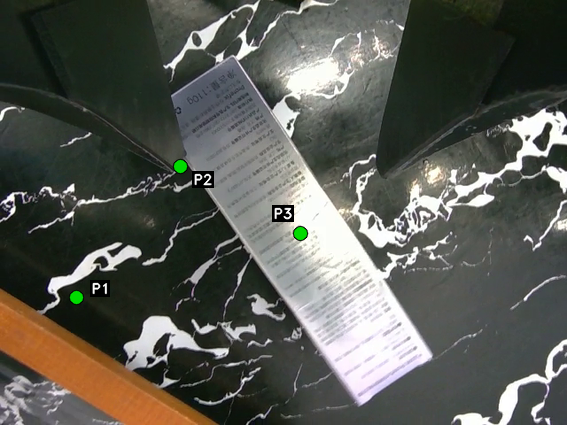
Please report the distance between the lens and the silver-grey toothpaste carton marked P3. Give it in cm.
15.6 centimeters or so.

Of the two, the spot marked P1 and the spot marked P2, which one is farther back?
My answer is the spot marked P1.

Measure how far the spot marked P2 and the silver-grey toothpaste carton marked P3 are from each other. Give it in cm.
approx 6.0 centimeters

